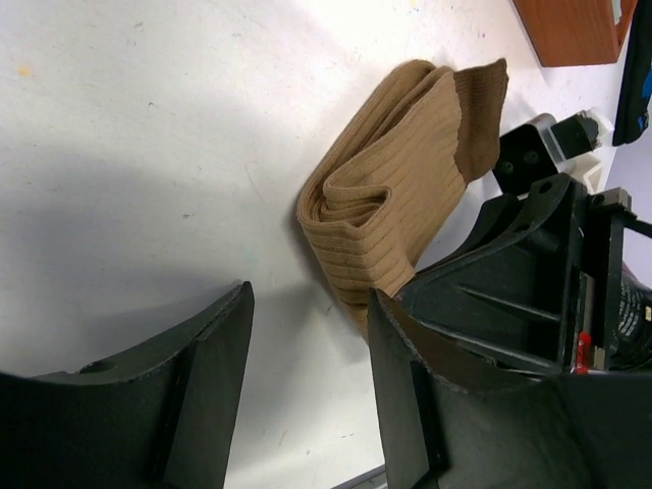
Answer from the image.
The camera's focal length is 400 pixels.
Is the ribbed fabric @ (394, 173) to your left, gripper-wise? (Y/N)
N

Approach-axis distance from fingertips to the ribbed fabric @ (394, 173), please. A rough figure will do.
2 inches

